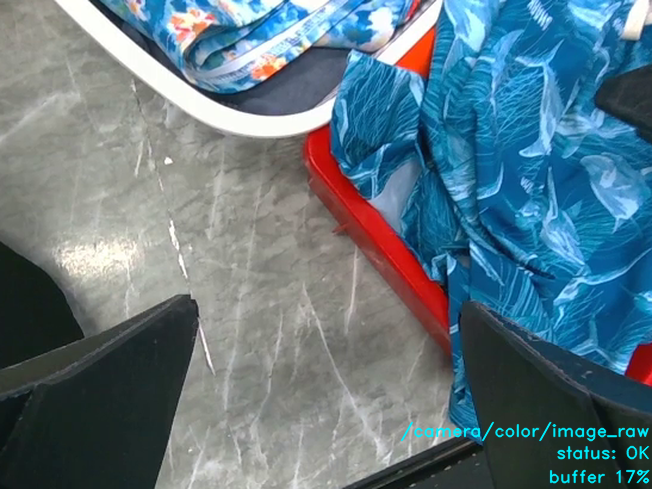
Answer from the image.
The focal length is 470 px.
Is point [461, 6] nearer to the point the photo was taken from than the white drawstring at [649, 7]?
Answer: yes
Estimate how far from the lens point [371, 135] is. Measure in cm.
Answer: 28.3cm
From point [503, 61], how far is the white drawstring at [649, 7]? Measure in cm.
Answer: 22.6cm
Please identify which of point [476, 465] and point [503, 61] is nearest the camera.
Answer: point [503, 61]
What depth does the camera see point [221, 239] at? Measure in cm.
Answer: 32.8cm
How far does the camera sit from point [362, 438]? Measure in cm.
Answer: 33.8cm
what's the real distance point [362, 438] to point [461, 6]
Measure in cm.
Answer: 29.6cm
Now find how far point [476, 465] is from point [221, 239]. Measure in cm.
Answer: 26.1cm
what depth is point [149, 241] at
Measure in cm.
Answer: 31.5cm
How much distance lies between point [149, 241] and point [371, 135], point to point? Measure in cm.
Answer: 16.2cm
